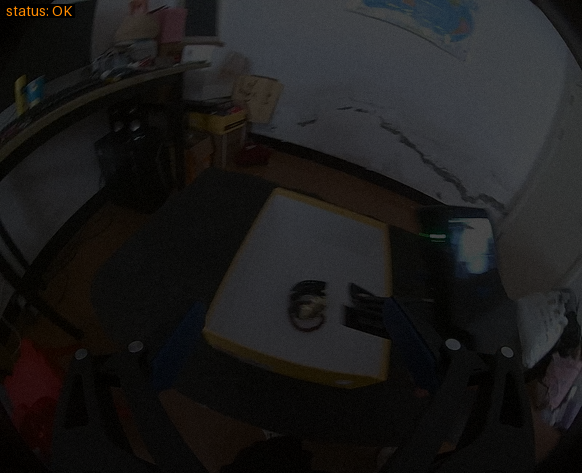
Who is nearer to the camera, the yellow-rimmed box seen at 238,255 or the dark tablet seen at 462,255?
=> The dark tablet.
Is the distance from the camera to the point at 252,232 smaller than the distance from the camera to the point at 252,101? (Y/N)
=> Y.
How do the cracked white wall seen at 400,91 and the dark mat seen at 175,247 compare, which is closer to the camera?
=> The dark mat.
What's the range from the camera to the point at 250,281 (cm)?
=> 41 centimetres.
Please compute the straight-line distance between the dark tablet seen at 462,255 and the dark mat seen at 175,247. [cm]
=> 47 centimetres.
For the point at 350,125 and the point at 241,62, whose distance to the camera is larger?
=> The point at 350,125.
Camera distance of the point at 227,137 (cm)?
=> 128 centimetres.
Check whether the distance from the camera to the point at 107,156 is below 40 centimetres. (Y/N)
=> N.
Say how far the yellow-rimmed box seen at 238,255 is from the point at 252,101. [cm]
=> 141 centimetres.
